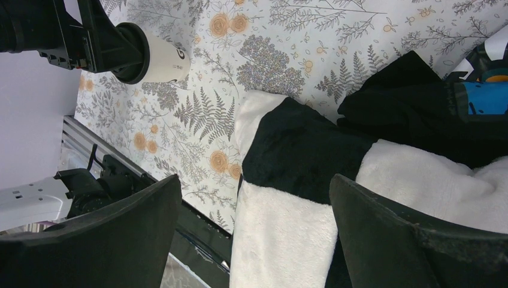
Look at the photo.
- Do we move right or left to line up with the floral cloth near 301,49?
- right
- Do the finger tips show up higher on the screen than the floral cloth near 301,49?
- no
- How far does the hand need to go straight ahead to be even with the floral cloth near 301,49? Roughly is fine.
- 28 centimeters
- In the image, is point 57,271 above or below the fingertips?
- below
